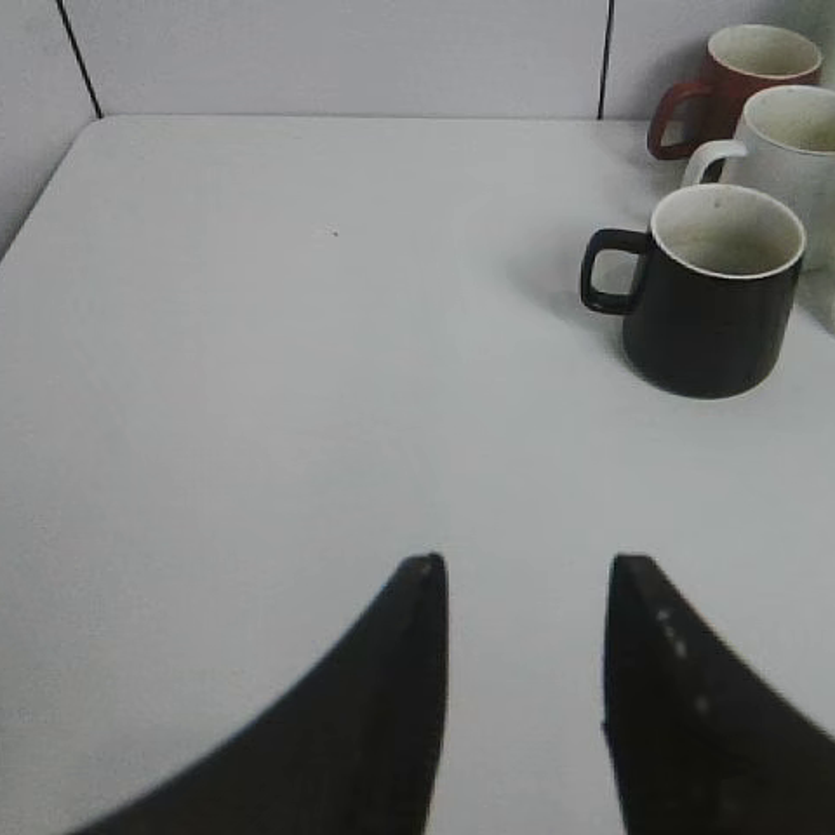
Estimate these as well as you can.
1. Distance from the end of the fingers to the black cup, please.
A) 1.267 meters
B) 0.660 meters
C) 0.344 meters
C)
